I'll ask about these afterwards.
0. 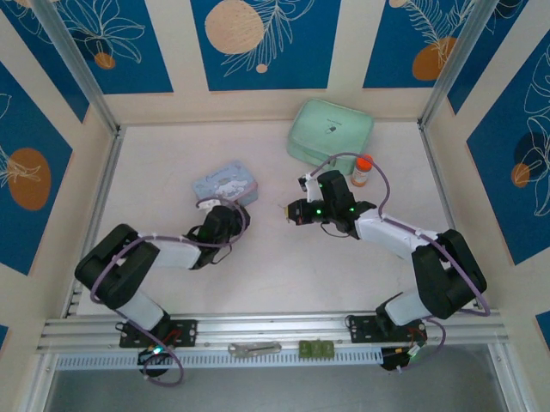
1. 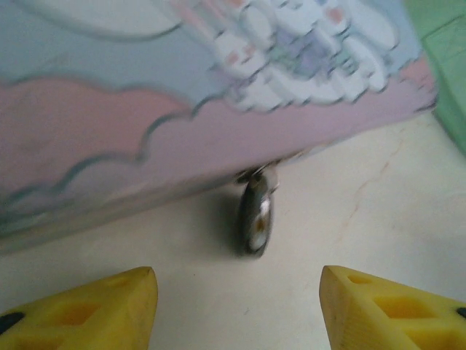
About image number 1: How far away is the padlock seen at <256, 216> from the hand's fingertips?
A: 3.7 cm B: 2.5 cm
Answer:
B
